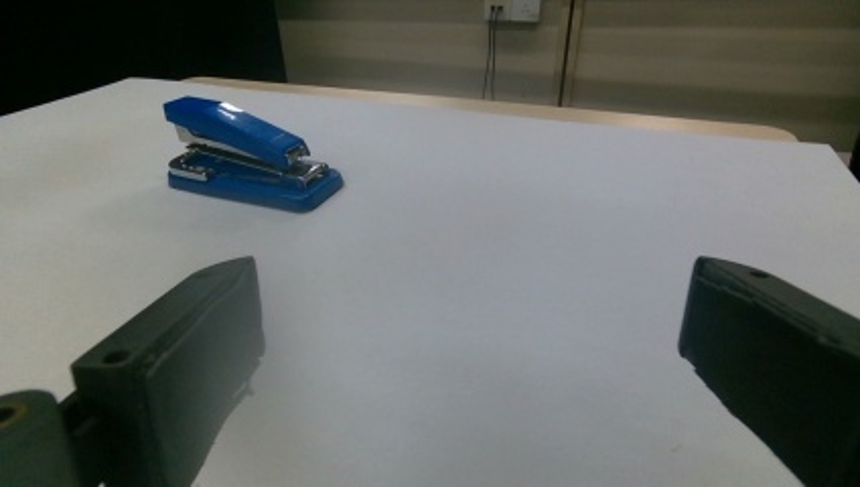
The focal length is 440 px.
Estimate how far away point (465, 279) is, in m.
0.226
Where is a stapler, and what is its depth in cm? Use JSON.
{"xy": [242, 163], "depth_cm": 30.5}
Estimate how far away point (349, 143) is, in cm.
38.4
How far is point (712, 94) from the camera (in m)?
1.316
